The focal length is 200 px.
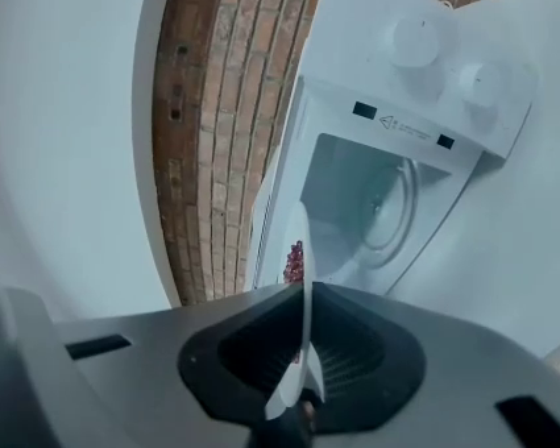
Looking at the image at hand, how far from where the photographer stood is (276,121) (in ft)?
1.75

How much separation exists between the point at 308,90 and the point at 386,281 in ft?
1.07

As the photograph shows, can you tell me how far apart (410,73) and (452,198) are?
0.593 ft

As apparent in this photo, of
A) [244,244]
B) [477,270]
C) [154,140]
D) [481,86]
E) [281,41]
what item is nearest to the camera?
[481,86]

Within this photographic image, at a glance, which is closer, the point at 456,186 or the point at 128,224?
the point at 456,186

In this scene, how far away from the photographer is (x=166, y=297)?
0.96m

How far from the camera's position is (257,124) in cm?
54.5

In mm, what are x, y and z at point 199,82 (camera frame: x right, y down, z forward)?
(-251, -399, 480)

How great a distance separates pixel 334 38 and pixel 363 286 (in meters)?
0.40

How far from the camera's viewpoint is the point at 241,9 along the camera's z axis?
0.34 metres

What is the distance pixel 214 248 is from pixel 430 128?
0.90 meters

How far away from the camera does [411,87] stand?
0.353 ft

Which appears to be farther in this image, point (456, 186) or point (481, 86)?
point (456, 186)

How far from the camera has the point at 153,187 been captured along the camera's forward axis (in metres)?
0.66

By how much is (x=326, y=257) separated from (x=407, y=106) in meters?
0.39

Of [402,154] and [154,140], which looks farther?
[154,140]

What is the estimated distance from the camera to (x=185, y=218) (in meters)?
0.81

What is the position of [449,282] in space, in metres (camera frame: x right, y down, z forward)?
(0.224, 0.090, 0.211)

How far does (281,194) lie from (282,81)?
42.7 cm

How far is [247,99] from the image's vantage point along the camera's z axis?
502mm

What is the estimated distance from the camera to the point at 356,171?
441 millimetres

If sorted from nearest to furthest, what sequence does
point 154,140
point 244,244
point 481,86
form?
point 481,86
point 154,140
point 244,244

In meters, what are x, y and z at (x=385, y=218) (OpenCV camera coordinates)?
(0.196, -0.006, 0.340)
